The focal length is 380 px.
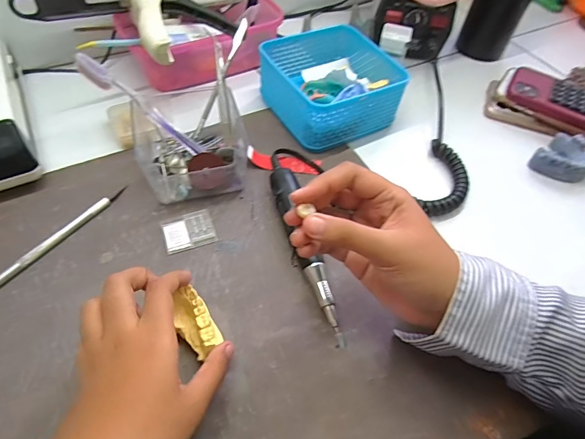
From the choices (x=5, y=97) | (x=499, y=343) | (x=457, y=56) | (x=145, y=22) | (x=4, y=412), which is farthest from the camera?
(x=457, y=56)

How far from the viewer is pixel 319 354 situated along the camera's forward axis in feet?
0.96

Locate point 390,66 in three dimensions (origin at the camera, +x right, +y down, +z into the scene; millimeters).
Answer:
(113, -175, 434)

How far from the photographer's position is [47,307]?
301 millimetres

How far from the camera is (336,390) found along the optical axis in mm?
279

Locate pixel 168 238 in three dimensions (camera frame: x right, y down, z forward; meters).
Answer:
(-0.111, 0.017, 0.340)

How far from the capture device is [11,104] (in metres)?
0.35

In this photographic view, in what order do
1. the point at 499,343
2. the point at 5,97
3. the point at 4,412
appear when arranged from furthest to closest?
the point at 5,97 > the point at 4,412 > the point at 499,343

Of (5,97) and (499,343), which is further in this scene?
(5,97)

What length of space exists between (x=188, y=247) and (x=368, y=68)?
306 millimetres

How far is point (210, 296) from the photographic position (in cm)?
31.6

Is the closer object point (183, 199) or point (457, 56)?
point (183, 199)

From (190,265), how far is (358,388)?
0.17 metres

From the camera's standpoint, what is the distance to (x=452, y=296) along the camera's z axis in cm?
23.2

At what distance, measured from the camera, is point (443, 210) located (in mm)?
375

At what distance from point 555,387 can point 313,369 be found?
0.16 meters

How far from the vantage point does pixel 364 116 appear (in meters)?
0.41

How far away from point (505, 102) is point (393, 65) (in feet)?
0.51

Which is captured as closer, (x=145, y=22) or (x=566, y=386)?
(x=566, y=386)

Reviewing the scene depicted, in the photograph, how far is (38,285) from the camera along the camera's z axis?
1.022 feet

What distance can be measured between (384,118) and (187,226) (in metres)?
0.25

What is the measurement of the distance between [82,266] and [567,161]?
49.5 cm

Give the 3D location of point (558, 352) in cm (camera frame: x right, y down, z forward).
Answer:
(17.1, 8.5, 24.2)
